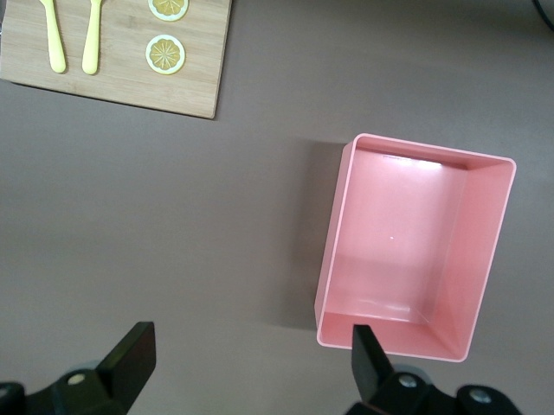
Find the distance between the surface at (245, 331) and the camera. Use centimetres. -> Around 60.9 cm.
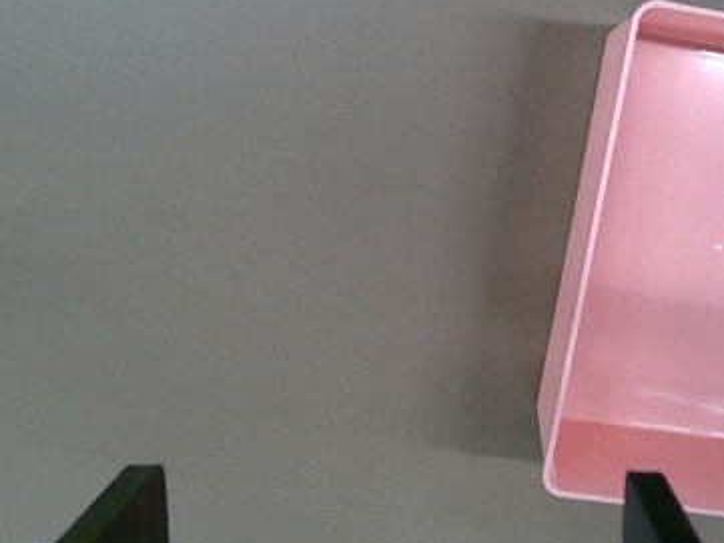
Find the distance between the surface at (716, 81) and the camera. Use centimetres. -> Around 52.7 cm.
